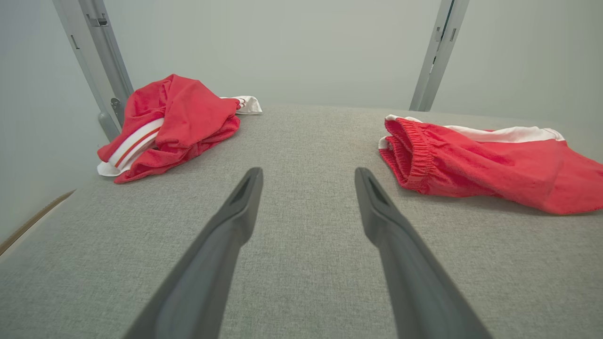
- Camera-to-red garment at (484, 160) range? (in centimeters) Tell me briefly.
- That's 22.9 cm.
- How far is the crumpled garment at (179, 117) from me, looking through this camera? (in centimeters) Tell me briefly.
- Approximately 28.0 cm.
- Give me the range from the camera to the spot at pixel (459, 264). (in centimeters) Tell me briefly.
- 19.8 cm, roughly.
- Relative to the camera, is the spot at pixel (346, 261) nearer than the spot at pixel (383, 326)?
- no
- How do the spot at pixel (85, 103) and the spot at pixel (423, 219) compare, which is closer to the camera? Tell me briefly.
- The spot at pixel (423, 219) is nearer.
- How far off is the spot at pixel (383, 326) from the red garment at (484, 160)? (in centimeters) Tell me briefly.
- Just about 18.7 cm.
